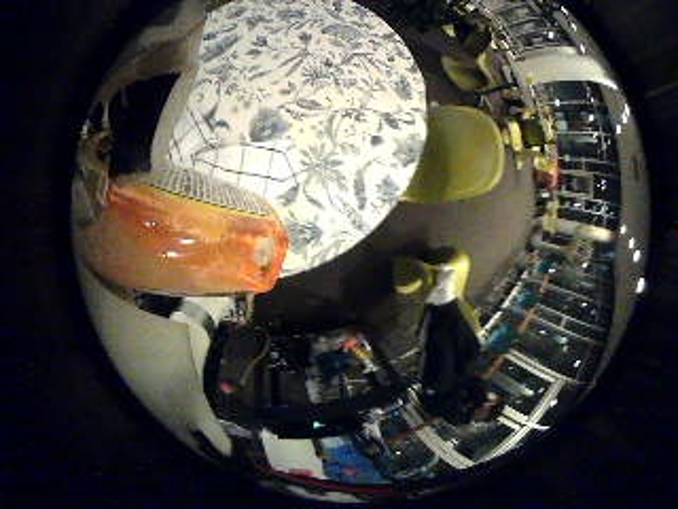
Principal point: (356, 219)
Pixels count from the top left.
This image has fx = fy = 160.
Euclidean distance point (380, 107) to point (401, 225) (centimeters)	112
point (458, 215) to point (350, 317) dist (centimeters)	153
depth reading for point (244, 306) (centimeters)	69
